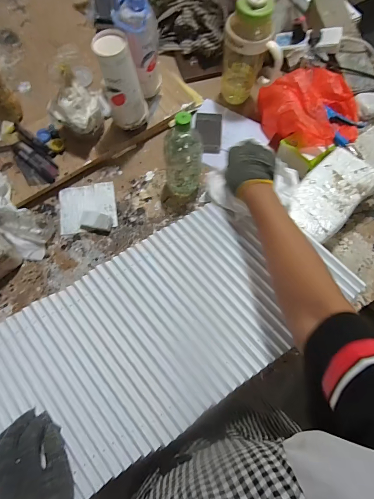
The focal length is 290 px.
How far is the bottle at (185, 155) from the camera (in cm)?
61.1
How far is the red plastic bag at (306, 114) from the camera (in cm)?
71.2
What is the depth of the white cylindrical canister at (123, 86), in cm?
60.9
